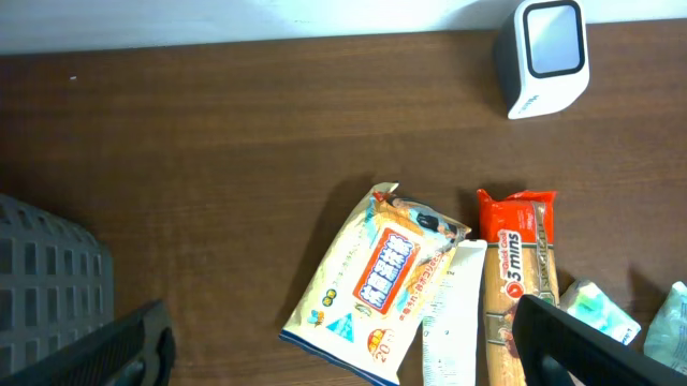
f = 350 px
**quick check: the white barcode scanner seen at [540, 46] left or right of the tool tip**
right

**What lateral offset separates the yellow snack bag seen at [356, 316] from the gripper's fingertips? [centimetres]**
right by 1.3

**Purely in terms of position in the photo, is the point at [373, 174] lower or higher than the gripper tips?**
Higher

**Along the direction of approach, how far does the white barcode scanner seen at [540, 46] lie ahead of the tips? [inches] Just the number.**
14.7

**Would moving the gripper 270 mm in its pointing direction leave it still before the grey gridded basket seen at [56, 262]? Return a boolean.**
False

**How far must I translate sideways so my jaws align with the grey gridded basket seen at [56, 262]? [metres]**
left by 0.250

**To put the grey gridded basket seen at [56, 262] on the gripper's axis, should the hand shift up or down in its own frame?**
down

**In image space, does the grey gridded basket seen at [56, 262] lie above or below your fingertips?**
Above

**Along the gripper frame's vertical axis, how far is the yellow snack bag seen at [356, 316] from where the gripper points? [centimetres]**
down by 20.8

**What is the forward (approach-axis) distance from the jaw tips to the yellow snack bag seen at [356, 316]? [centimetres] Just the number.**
20.4

